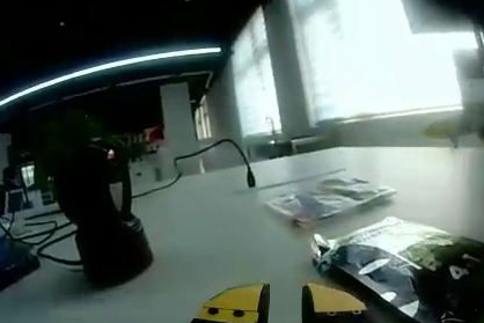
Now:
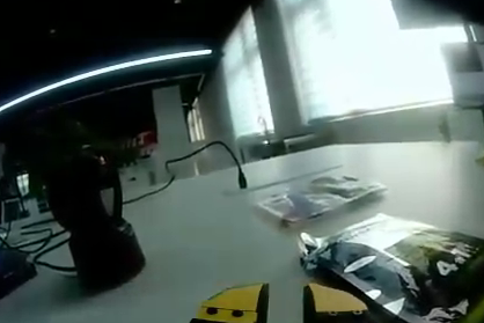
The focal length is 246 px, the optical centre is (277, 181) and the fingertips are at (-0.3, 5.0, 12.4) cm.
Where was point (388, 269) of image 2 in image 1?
[400, 272]
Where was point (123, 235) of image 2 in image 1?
[131, 230]
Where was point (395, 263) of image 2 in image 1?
[407, 266]
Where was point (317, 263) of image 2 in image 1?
[331, 264]
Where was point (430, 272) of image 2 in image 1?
[442, 276]
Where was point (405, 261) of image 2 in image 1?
[418, 264]
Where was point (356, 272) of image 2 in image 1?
[370, 274]
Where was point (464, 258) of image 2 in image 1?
[475, 263]
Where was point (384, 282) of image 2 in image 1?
[397, 285]
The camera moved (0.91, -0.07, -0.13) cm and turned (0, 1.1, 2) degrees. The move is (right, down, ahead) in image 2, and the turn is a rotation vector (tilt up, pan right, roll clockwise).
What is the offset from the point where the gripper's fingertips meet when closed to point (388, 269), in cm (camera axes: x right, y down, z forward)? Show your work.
Match in image 1: (400, 272)
Lens distortion: too large to triangulate
Depth by eye ≈ 15.2 cm
Right of the camera ≈ 7.8 cm
Down from the camera ≈ 6.1 cm
From the fingertips = (right, down, depth) − fingertips = (7.8, 6.1, 15.2) − (-0.3, 5.0, 12.4) = (8.1, 1.1, 2.8) cm
Is that point where the fingertips would close? no
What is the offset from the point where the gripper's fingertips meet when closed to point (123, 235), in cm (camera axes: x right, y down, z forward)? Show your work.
Match in image 1: (131, 230)
Lens distortion: too large to triangulate
Depth by eye ≈ 22.9 cm
Right of the camera ≈ -17.1 cm
Down from the camera ≈ 6.0 cm
From the fingertips = (right, down, depth) − fingertips = (-17.1, 6.0, 22.9) − (-0.3, 5.0, 12.4) = (-16.8, 1.0, 10.5) cm
Is that point where the fingertips would close? no
